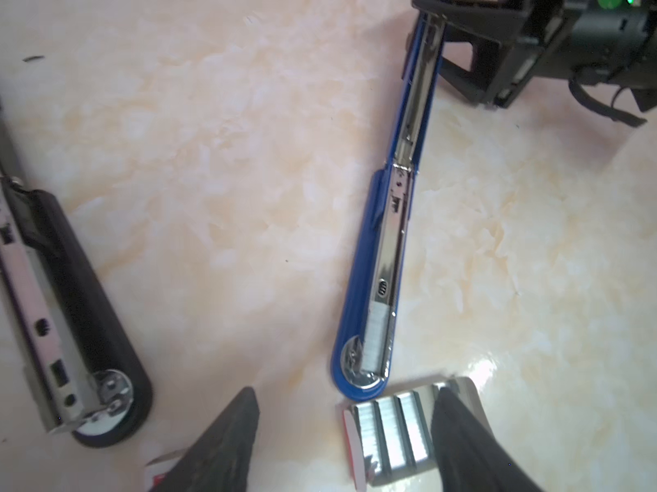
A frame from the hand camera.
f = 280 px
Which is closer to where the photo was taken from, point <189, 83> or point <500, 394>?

point <500, 394>

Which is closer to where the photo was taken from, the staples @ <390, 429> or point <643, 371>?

the staples @ <390, 429>

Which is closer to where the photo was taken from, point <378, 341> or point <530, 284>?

point <378, 341>

